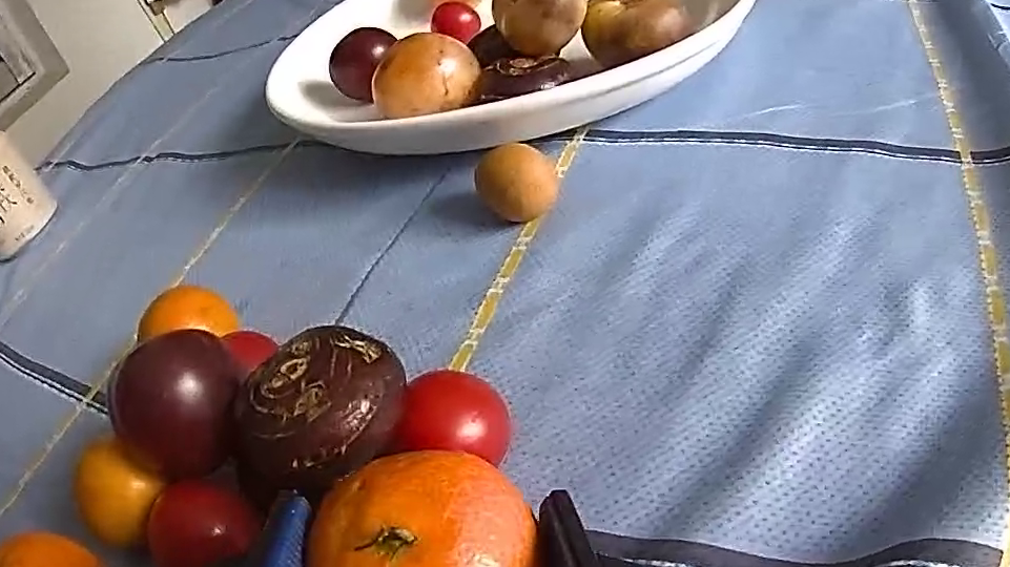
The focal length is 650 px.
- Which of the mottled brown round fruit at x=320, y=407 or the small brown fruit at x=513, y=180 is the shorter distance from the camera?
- The mottled brown round fruit is in front.
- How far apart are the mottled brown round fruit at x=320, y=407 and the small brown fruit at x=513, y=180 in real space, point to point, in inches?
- ~4.4 in
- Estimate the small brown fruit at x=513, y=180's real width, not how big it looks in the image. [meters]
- About 0.027 m.
